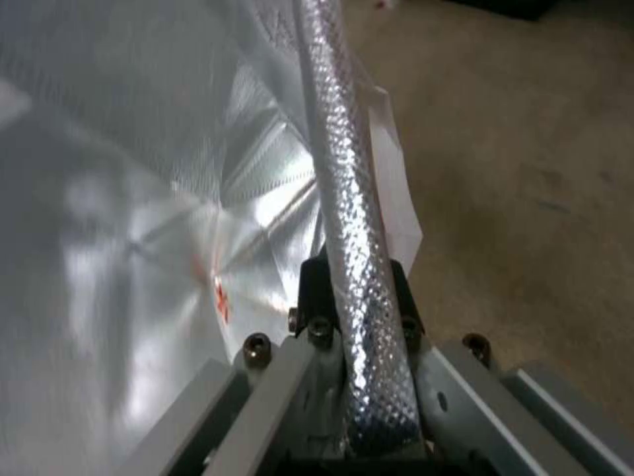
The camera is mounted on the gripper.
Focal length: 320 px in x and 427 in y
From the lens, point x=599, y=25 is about 69.4 cm away.
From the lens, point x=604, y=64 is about 64.2 cm away.
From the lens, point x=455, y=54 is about 81.8 cm away.
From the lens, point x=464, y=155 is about 65.7 cm away.
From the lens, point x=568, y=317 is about 45.1 cm away.
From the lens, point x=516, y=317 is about 47.2 cm away.
